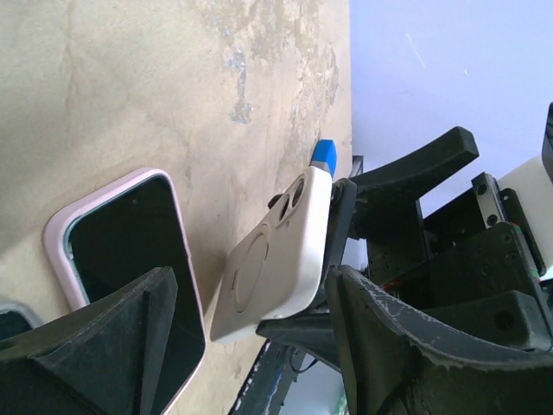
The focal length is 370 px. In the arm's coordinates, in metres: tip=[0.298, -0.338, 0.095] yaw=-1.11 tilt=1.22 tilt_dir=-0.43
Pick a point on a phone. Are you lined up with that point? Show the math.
Phone: at (115, 233)
Spot straight below the gripper: (111, 247)
Offset right in the picture ≈ 0.003 m
Offset up in the picture ≈ 0.006 m
Picture right, in the arm's axes = (cos(yaw), sin(yaw)) = (cos(-1.11), sin(-1.11)) = (0.445, -0.896)
Picture up, in the arm's axes = (-sin(yaw), cos(yaw)) = (0.896, 0.445)
Move = offset right × picture right + offset up × picture up = 0.003 × (0.445, -0.896) + 0.006 × (0.896, 0.445) = (0.007, 0.000) m
Goal = tip + move = (0.298, -0.338) + (0.007, 0.000) = (0.305, -0.338) m
Distance to move = √(0.007² + 0.000²) = 0.007 m
Lined up (within 0.02 m)? 0.007 < 0.02, so yes
